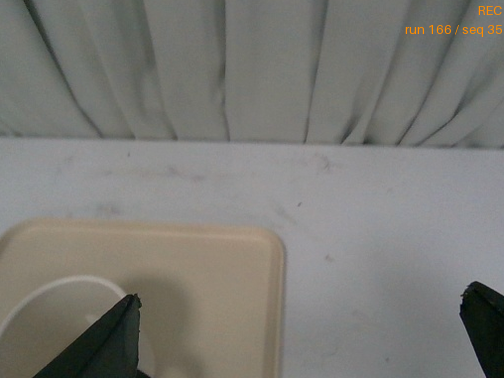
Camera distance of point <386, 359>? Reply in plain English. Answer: Roughly 334 millimeters.
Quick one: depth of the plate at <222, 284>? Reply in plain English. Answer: I'd say 389 millimeters.
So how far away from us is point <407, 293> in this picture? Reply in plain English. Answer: About 378 millimeters.
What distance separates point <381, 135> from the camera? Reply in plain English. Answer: Its depth is about 508 millimeters.
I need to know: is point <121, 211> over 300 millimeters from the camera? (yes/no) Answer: yes
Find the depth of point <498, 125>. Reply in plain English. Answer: Somewhere near 471 millimeters.
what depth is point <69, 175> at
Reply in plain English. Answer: That's 517 millimeters.
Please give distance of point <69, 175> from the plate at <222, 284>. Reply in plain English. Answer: That's roughly 270 millimeters.
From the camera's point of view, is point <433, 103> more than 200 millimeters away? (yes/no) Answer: yes
